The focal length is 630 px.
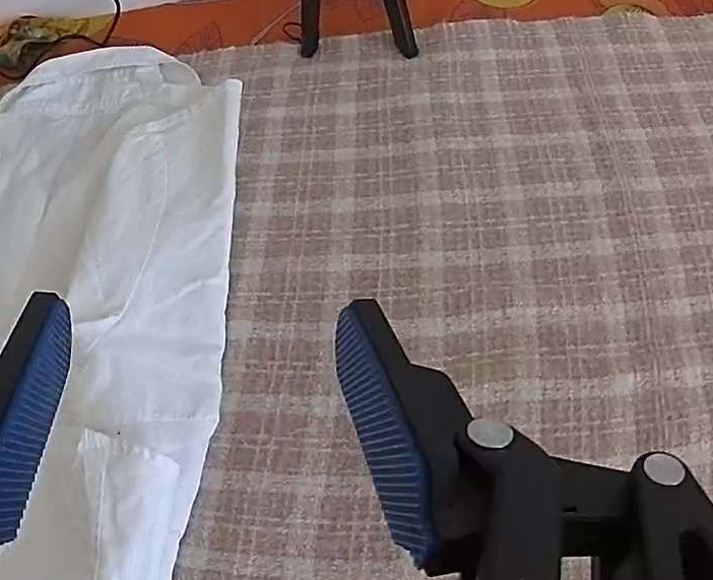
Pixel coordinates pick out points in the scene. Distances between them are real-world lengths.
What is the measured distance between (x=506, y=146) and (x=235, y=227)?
0.166 meters

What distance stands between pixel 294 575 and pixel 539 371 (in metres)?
0.142

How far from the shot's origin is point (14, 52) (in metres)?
0.456

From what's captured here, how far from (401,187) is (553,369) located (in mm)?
135

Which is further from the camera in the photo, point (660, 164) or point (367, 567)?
point (660, 164)

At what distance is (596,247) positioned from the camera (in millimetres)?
320

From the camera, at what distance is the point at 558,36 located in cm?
39.7

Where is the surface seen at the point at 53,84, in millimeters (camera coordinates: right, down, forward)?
(-228, -153, 417)

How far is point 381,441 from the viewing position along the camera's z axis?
0.311 feet

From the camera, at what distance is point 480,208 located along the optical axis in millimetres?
340

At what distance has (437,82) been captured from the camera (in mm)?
389

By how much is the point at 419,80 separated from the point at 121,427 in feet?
0.906

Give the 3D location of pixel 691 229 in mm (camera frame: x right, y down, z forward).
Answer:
(190, -22, 316)

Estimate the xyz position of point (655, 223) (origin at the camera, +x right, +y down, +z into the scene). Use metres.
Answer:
(0.169, -0.027, 0.321)

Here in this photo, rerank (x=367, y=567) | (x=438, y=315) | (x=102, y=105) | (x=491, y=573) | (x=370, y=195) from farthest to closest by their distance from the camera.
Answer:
(x=102, y=105)
(x=370, y=195)
(x=438, y=315)
(x=367, y=567)
(x=491, y=573)

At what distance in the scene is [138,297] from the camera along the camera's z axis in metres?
0.309

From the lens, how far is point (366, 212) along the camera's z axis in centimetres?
34.8

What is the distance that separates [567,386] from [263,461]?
144mm

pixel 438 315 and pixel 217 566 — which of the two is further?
pixel 438 315

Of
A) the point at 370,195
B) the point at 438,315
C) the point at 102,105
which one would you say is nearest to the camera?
the point at 438,315

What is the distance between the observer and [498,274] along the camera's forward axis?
0.319 metres

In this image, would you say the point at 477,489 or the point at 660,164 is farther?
the point at 660,164
